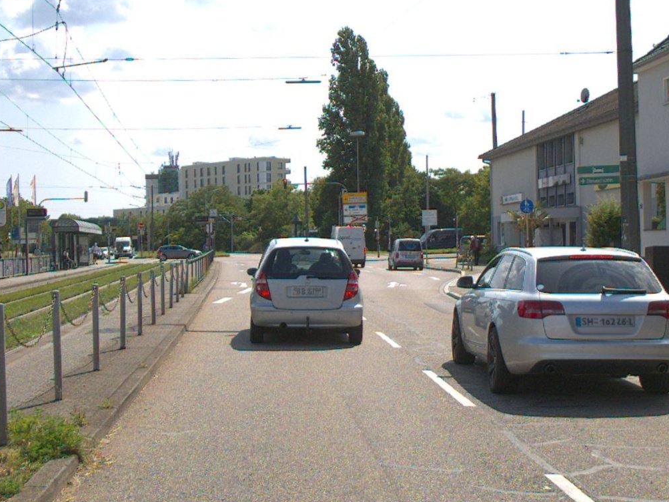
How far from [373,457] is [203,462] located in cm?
121

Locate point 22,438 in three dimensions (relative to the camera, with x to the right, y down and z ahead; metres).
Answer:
(-2.18, 1.25, 7.49)

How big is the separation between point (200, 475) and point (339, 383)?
473 centimetres

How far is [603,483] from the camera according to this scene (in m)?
6.90

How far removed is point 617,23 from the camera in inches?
1011

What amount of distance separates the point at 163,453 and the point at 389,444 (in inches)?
68.2

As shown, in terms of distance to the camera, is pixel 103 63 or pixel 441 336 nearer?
pixel 441 336

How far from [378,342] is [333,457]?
9172 mm

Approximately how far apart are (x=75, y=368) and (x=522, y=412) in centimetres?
507

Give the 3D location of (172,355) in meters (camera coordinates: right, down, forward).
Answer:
(-2.15, 1.32, 14.23)

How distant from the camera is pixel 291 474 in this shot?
705 centimetres

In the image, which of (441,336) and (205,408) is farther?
(441,336)

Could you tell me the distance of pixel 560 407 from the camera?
1019 cm

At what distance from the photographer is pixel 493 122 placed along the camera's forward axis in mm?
78934

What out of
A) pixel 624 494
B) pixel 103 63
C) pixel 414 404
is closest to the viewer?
pixel 624 494

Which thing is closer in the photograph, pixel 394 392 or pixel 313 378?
pixel 394 392

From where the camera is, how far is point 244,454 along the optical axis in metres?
7.71

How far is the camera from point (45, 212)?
56247 mm

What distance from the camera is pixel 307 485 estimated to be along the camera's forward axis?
6850 mm

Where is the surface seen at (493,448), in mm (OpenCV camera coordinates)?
(1195, 1415, 8153)

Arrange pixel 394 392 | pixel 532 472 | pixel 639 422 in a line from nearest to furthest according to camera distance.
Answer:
pixel 532 472 → pixel 639 422 → pixel 394 392

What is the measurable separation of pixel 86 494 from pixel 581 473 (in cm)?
323

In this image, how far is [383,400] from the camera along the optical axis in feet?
34.4
